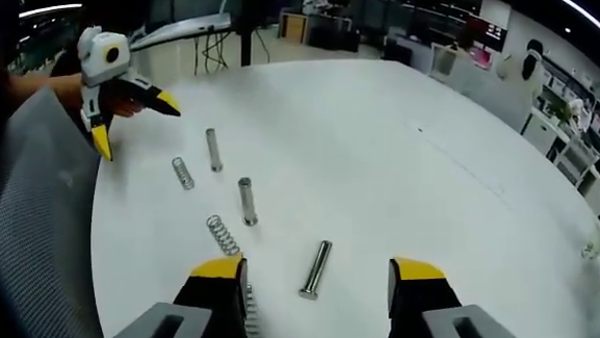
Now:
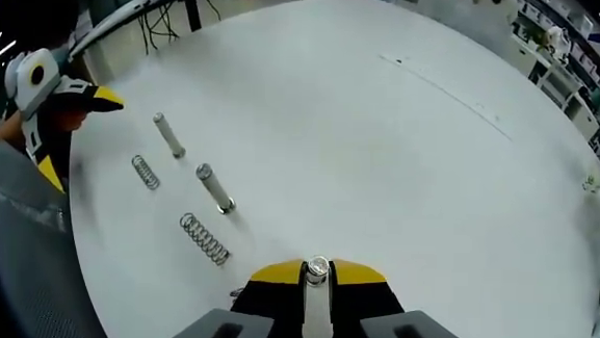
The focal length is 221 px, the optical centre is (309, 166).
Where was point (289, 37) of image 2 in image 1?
[330, 93]
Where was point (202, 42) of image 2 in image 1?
[252, 76]
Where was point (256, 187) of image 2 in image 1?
[280, 211]
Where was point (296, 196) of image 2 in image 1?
[313, 225]
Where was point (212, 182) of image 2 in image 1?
[248, 191]
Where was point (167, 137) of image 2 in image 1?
[212, 150]
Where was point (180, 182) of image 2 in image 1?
[212, 191]
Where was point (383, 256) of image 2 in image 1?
[376, 288]
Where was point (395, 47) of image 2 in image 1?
[422, 117]
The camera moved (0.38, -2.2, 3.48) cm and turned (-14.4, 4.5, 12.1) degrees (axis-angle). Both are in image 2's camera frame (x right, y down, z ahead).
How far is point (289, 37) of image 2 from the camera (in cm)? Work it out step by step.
Match in image 1: (330, 93)
Lens distortion: too large to triangulate
Estimated depth ≈ 40.5 cm
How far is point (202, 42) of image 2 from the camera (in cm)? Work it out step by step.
Match in image 1: (252, 76)
Lens distortion: too large to triangulate
Estimated depth ≈ 41.5 cm
